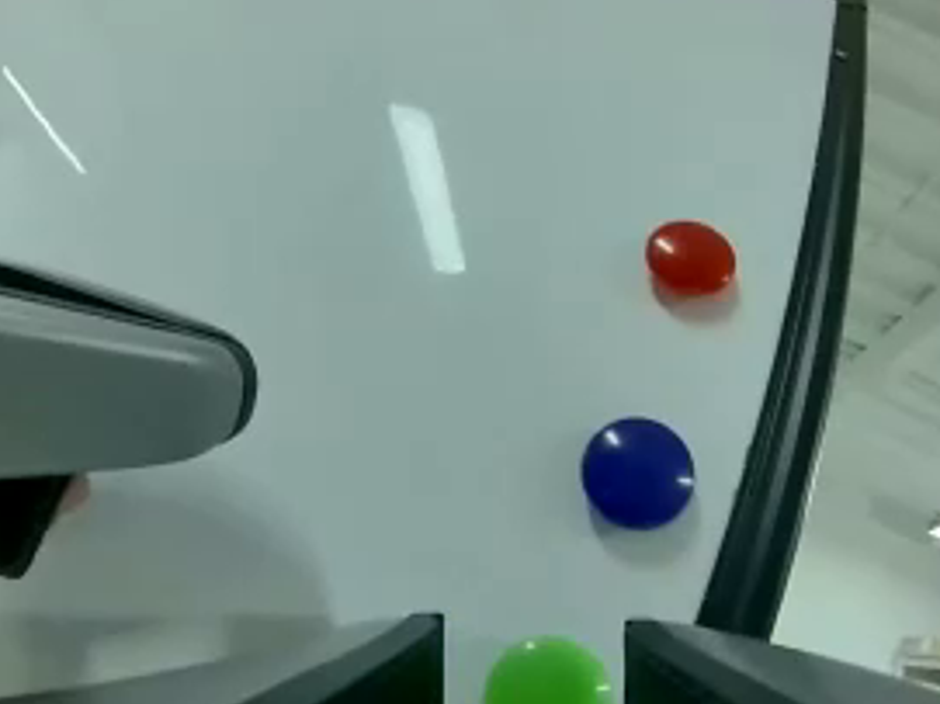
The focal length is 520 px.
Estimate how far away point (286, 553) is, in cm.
12.3
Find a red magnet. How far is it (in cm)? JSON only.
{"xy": [688, 265], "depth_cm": 15.4}
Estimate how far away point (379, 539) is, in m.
0.125
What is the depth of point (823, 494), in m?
2.812
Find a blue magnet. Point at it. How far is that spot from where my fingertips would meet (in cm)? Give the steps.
Where the fingertips would meet: at (510, 619), depth ~ 10.7 cm
Blue magnet: at (643, 473), depth ~ 13.4 cm
Ahead = object depth - fingertip depth = 13.4 - 10.7 = 2.7 cm
Right of the fingertips ~ 3.3 cm
Down from the fingertips ~ -2.7 cm
Straight-line distance = sqrt(ahead**2 + right**2 + down**2) = sqrt(2.7**2 + 3.3**2 + (-2.7)**2) = 5.0 cm
